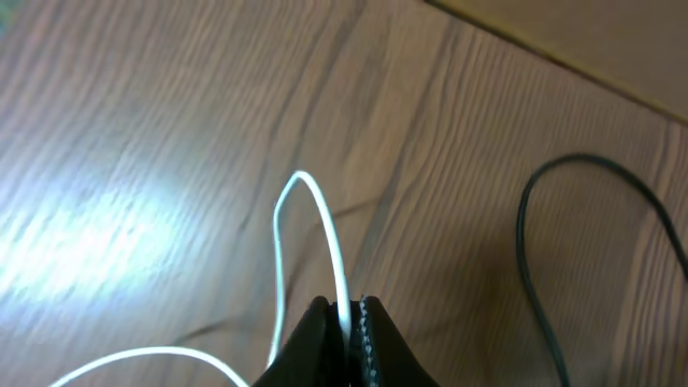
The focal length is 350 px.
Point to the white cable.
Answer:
(325, 215)

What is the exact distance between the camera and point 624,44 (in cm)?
26.8

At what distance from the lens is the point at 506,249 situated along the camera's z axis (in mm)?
240

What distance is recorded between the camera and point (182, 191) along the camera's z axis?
8.40 inches

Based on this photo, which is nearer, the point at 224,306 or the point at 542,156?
the point at 224,306

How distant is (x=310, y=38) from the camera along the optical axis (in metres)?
0.237

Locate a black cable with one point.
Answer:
(525, 270)

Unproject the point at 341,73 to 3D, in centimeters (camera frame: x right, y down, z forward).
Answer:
(-0.4, -8.2, 23.8)

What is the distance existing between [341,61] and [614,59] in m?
0.212

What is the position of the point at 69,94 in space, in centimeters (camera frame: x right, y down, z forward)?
(-16.9, -6.1, 21.1)

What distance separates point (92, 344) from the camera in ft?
0.645

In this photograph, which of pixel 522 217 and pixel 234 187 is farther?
pixel 522 217

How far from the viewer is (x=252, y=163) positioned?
0.222 m

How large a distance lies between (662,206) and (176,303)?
348 millimetres

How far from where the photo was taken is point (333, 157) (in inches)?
9.06

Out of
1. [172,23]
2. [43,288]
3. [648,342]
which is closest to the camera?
[43,288]

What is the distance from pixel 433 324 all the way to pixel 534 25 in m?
0.230

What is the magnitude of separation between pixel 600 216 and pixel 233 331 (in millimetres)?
267

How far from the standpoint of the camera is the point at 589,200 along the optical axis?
254mm
